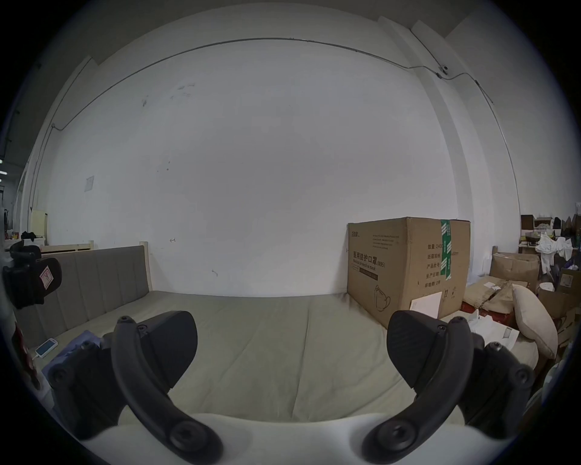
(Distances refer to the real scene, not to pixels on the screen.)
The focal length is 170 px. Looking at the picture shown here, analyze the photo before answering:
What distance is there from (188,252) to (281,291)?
0.708 meters

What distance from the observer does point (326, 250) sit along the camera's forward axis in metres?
1.155

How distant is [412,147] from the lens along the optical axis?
1198 mm

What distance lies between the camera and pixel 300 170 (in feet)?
3.736

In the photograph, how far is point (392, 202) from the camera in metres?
1.179

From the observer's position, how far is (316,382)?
364 millimetres

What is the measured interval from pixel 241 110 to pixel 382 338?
5.514ft

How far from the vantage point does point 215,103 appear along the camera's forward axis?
108.3 cm

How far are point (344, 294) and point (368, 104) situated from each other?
1.620 meters

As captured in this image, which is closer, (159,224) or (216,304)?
(216,304)

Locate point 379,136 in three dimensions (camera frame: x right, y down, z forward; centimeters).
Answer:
(75.6, -81.4, 117.7)

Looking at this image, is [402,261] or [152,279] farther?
[152,279]

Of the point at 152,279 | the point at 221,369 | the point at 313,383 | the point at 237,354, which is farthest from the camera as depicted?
the point at 152,279

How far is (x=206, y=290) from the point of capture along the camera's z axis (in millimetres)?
1075

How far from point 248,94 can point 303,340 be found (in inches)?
67.30

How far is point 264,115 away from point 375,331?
153.9cm

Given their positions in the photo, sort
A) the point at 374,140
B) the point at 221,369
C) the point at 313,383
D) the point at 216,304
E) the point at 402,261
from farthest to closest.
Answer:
the point at 374,140, the point at 216,304, the point at 402,261, the point at 221,369, the point at 313,383

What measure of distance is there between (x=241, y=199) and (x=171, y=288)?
2.826 feet

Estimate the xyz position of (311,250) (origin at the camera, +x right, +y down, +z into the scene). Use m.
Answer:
(0.144, 0.120, 1.146)

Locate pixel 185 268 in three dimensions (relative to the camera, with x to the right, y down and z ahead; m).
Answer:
(-0.751, 0.259, 1.064)

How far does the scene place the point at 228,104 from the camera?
1092 millimetres

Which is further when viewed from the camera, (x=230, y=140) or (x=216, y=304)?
(x=230, y=140)

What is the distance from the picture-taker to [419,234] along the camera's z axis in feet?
1.840
